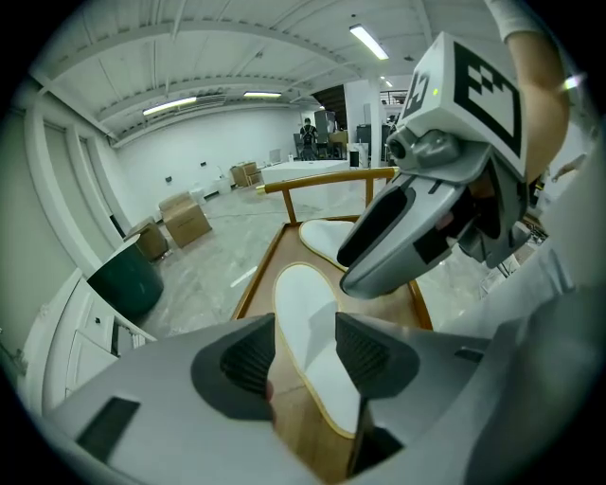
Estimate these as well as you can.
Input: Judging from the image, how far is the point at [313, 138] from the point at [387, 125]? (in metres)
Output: 2.05
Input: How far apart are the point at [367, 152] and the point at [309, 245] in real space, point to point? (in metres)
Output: 4.12
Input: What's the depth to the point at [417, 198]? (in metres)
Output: 0.07
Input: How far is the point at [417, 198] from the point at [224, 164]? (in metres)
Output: 5.05
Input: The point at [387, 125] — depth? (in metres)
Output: 2.72
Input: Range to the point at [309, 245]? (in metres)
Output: 0.33
